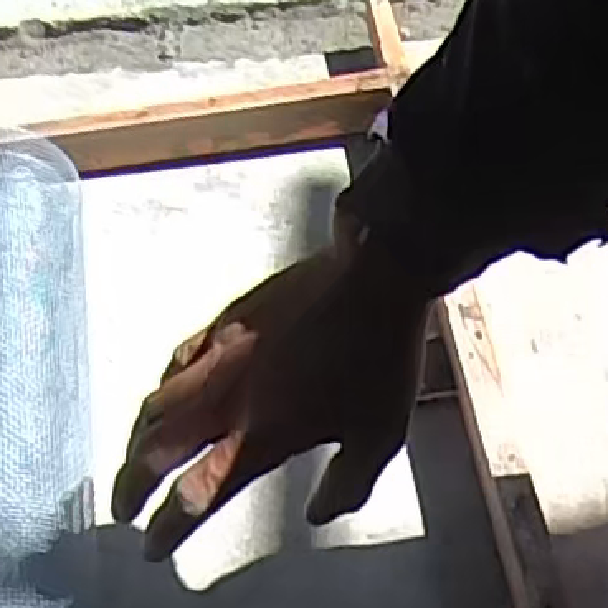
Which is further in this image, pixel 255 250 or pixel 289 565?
pixel 255 250

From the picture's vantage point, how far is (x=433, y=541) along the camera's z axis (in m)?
0.626

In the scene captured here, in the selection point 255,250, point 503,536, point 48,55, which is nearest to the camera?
point 503,536

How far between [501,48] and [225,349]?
17.4 centimetres

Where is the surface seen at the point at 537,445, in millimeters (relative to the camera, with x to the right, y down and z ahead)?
(154, 94, 653)

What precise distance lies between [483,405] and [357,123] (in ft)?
1.038

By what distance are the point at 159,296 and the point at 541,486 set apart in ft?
1.145

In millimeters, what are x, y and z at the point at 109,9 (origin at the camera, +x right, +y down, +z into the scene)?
(-201, -305, 1007)

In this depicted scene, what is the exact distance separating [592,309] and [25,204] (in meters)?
0.434

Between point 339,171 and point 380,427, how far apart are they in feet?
1.469

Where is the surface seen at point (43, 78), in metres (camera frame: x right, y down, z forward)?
(-0.253, -0.219, 0.944)

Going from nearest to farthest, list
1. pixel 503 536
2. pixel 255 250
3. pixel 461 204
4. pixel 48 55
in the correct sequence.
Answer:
pixel 461 204
pixel 503 536
pixel 255 250
pixel 48 55

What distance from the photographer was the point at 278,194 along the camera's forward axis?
32.91 inches

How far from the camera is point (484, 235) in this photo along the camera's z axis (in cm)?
40.4

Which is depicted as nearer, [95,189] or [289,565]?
[289,565]

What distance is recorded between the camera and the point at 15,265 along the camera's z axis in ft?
2.271

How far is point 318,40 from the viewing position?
1.016 m

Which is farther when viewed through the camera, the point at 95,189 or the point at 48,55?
the point at 48,55

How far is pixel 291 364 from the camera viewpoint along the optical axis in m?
0.427

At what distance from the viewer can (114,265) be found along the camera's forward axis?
2.694 feet

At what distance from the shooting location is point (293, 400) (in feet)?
1.418

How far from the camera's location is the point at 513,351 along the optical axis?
2.316 feet

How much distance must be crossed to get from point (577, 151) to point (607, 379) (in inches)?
14.18
